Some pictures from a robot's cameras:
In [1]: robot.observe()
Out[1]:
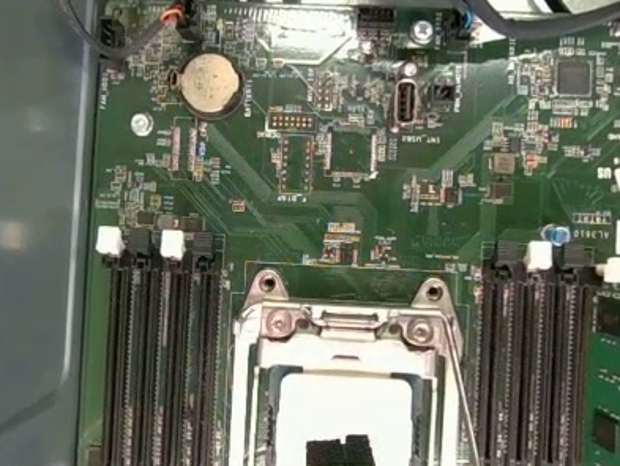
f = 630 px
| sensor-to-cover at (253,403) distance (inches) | 8.1 |
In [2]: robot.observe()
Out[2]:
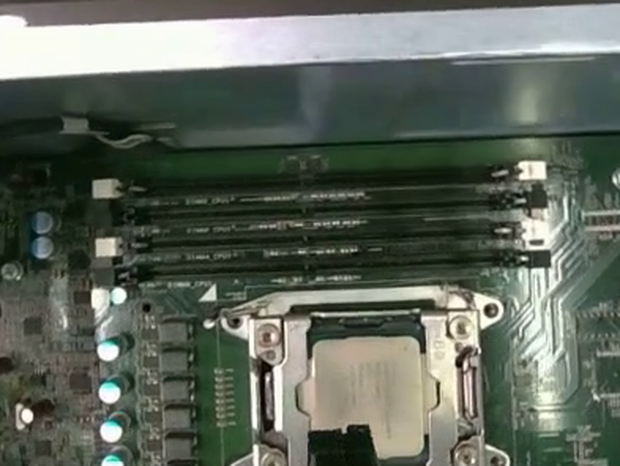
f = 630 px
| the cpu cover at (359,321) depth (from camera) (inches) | 9.0 |
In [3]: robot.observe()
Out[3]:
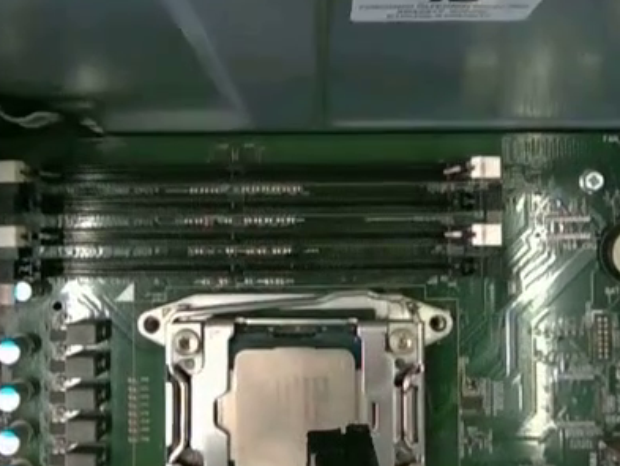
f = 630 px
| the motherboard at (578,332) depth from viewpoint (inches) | 8.2 |
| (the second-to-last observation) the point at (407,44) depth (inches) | 3.2 |
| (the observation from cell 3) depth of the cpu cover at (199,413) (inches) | 7.9 |
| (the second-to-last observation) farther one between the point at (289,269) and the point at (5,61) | point at (289,269) |
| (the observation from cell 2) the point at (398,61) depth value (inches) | 3.3 |
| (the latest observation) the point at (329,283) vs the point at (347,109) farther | point at (329,283) |
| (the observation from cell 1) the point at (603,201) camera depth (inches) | 8.2 |
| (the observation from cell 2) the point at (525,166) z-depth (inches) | 8.5 |
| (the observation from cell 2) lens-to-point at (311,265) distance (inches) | 9.0 |
